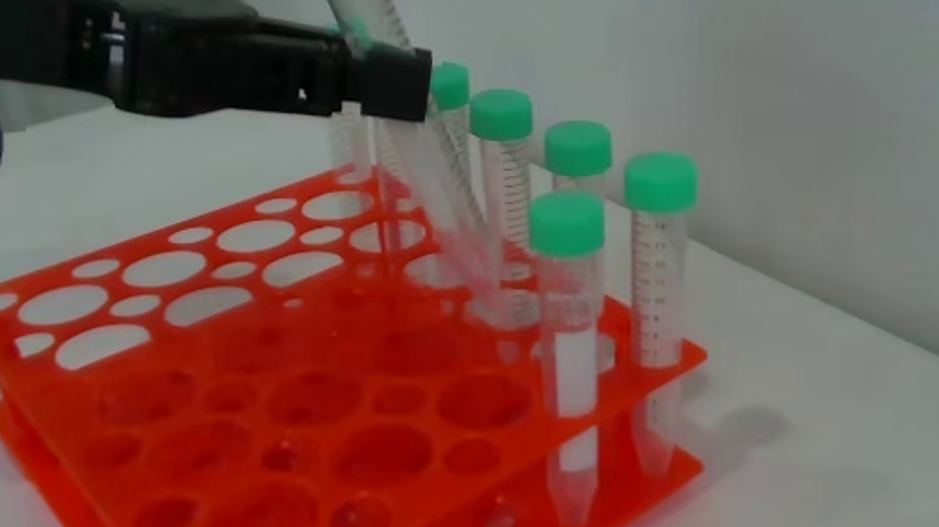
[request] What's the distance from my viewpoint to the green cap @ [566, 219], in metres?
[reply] ~0.291 m
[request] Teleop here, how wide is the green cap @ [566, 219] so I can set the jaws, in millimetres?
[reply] ~20 mm
